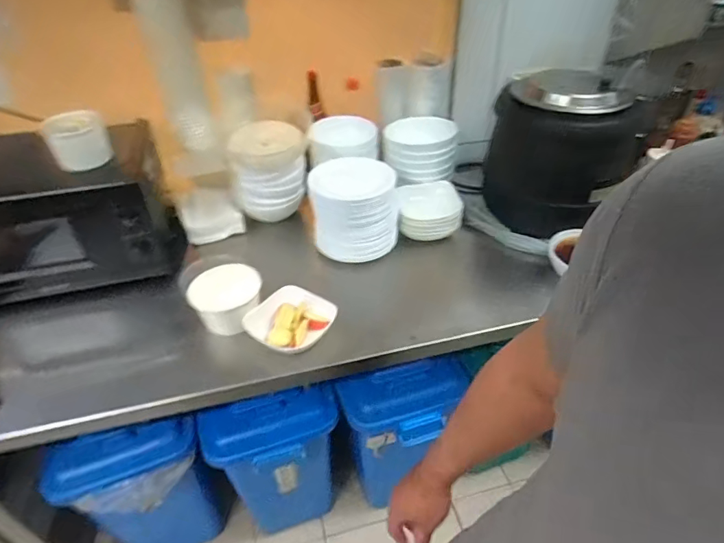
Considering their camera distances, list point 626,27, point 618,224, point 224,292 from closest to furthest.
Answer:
1. point 618,224
2. point 224,292
3. point 626,27

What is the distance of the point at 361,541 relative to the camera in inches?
64.22

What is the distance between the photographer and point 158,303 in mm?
1152

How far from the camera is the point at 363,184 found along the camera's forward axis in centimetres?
112.4

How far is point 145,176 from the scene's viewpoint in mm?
1057

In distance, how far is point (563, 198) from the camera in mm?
1226

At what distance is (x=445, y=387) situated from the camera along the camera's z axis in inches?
50.94

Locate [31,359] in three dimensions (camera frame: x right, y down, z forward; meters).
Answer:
(-0.722, 0.192, 1.061)

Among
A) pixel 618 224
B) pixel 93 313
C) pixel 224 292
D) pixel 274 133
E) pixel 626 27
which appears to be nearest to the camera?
pixel 618 224

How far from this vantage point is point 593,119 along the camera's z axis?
3.531ft

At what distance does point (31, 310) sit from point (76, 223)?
0.239 m

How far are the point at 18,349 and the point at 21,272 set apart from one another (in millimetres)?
170

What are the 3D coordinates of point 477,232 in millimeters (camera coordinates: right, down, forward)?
(326, -110, 1326)

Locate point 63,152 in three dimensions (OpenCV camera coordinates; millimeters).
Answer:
(-632, -252, 1024)

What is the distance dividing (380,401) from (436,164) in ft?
2.195

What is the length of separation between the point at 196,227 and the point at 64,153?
13.26 inches

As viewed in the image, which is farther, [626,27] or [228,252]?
[626,27]

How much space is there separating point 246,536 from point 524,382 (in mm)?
1488

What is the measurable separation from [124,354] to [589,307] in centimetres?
110.4

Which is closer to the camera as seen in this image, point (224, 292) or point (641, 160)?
point (224, 292)

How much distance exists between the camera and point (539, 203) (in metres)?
1.249

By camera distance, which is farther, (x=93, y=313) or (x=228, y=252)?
(x=228, y=252)

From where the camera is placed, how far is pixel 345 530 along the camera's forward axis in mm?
1678
